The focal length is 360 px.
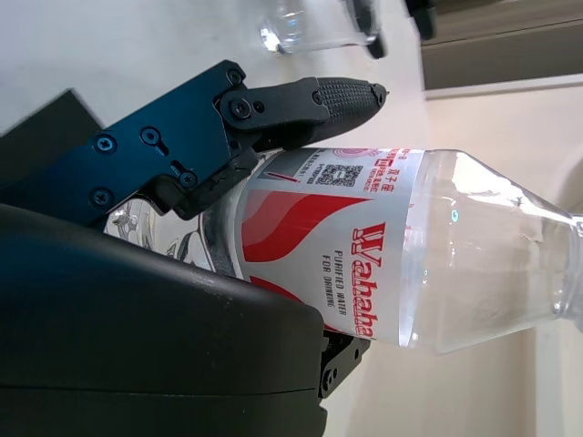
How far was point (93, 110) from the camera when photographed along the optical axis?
7.57 inches

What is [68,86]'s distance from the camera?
0.181 meters

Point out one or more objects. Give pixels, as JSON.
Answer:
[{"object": "label", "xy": [342, 247]}]

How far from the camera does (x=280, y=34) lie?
320mm
